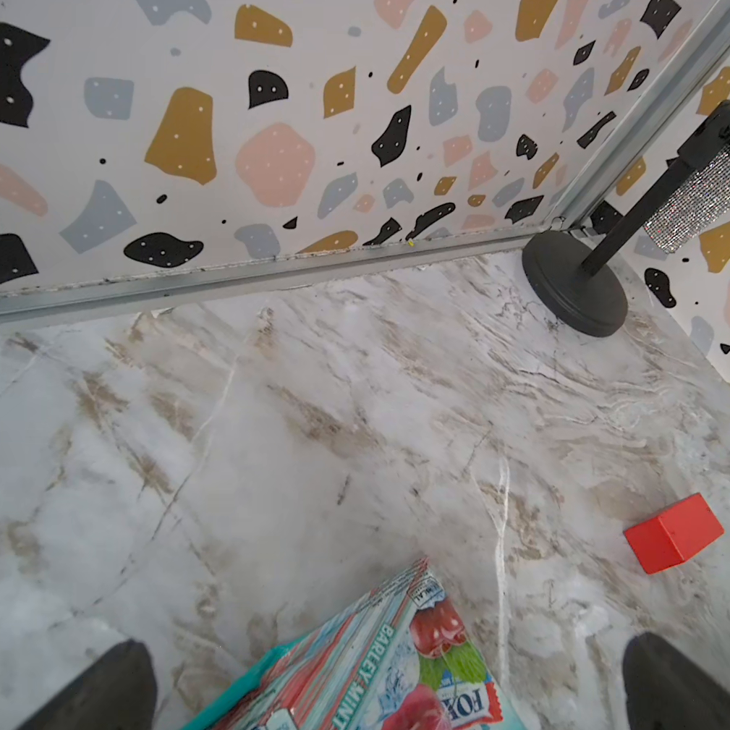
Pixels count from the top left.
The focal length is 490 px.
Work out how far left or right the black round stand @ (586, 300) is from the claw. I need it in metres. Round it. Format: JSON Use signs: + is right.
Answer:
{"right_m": 0.17}
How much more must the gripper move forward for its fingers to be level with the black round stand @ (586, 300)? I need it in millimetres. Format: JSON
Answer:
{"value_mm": 343}
